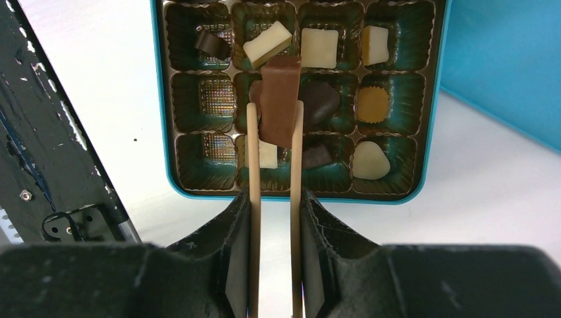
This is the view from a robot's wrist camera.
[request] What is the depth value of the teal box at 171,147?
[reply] 201 millimetres.
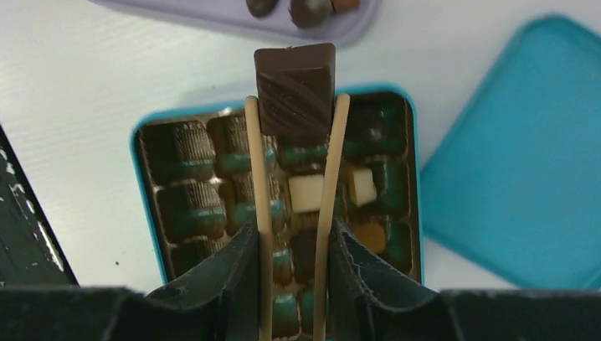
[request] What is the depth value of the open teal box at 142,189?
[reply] 231 millimetres.
